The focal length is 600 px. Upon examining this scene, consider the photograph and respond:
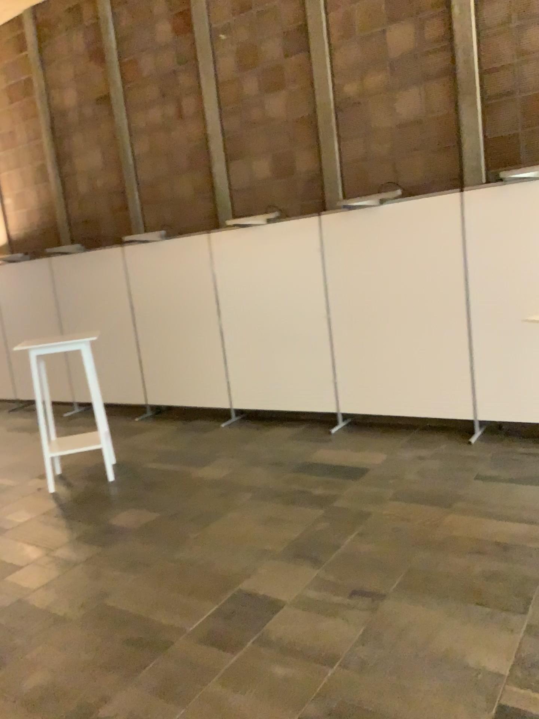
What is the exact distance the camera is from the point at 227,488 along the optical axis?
434 cm

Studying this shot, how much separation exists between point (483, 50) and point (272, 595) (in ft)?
13.4

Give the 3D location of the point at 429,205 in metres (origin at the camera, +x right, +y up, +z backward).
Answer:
(1.27, 1.16, -4.73)

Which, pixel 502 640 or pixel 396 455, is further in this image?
pixel 396 455

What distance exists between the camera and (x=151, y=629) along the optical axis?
9.03 feet

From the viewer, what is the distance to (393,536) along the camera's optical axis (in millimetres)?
3352

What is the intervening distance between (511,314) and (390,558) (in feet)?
7.62

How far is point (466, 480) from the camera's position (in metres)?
3.97

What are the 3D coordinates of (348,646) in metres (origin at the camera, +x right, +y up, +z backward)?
(0.33, -1.22, -2.48)

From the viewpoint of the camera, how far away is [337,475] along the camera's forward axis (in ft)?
14.3

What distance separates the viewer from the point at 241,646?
2.55 metres

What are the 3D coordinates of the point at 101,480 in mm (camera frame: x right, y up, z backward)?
(-1335, -1027, -4793)

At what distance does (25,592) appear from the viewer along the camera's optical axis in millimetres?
3201

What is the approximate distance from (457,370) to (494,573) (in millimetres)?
2191

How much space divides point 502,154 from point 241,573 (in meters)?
3.59

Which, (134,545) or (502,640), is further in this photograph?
(134,545)

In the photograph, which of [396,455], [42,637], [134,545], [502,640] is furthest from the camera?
[396,455]

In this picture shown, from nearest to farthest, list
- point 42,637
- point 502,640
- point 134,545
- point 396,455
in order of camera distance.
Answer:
1. point 502,640
2. point 42,637
3. point 134,545
4. point 396,455

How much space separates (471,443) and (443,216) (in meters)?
1.78

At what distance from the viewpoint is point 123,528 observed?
388 centimetres

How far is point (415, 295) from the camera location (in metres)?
4.91

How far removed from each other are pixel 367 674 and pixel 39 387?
10.7ft
